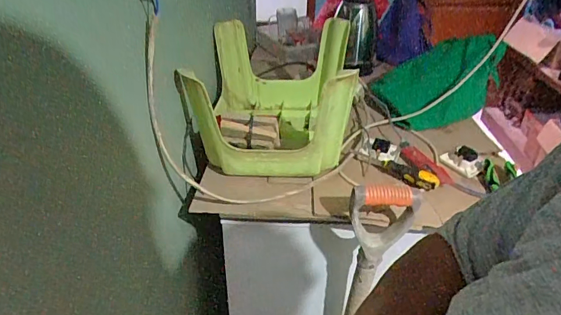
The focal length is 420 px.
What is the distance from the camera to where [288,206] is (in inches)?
30.52

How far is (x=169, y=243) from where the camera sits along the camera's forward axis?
34.98 inches

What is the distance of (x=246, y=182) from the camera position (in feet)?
2.701

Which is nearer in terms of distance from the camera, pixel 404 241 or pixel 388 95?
pixel 404 241

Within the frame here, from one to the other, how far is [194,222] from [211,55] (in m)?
0.498

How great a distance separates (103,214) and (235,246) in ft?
0.888

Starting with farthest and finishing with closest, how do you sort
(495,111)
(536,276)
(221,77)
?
1. (495,111)
2. (221,77)
3. (536,276)

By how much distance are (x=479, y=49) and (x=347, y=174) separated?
636 millimetres

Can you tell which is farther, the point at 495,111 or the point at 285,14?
the point at 495,111

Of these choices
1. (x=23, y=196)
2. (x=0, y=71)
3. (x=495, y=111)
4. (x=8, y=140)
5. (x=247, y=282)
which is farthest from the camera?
(x=495, y=111)

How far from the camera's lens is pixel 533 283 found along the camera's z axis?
211 millimetres

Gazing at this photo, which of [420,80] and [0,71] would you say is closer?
[0,71]

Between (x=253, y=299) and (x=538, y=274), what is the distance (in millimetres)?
825

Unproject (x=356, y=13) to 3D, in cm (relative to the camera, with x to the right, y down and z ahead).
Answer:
(21.0, -40.2, 117.4)

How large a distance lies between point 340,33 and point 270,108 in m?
0.293

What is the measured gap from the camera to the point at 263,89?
1081 millimetres

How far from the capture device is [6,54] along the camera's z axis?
575 millimetres

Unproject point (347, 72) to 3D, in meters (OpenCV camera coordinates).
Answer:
(0.112, -0.143, 0.707)

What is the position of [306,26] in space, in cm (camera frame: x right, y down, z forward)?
(8.6, -44.3, 142.2)

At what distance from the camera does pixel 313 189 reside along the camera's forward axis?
81.7 cm

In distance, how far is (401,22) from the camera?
1.569m

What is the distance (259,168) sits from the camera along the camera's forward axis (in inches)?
32.51

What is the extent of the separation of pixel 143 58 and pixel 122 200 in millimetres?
279
